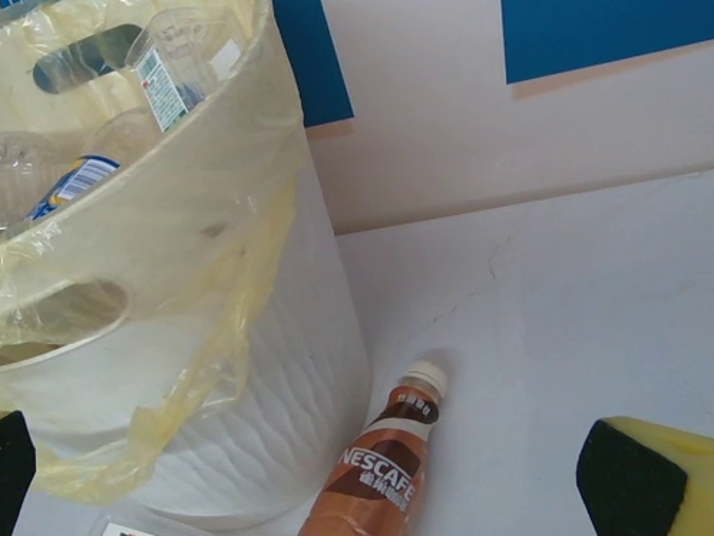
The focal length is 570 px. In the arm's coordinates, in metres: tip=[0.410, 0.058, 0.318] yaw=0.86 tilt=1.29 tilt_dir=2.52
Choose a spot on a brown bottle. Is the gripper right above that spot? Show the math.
Brown bottle: at (372, 490)
Going straight down, the gripper lands: below the picture
Error right in the picture ~ -0.033 m
Error up in the picture ~ 0.094 m
Picture right, in the arm's axes = (cos(yaw), sin(yaw)) = (cos(0.86), sin(0.86)) = (0.652, 0.758)
Picture up, in the arm's axes = (-sin(yaw), cos(yaw)) = (-0.758, 0.652)
Move = error right * picture right + error up * picture up = -0.033 * (0.652, 0.758) + 0.094 * (-0.758, 0.652) = (-0.093, 0.036) m
Goal = tip + move = (0.410, 0.058) + (-0.093, 0.036) = (0.317, 0.094) m
Length of the move = sqrt((-0.093)**2 + 0.036**2) = 0.100 m
Lined up (within 0.02 m)? 0.100 >= 0.02, so no
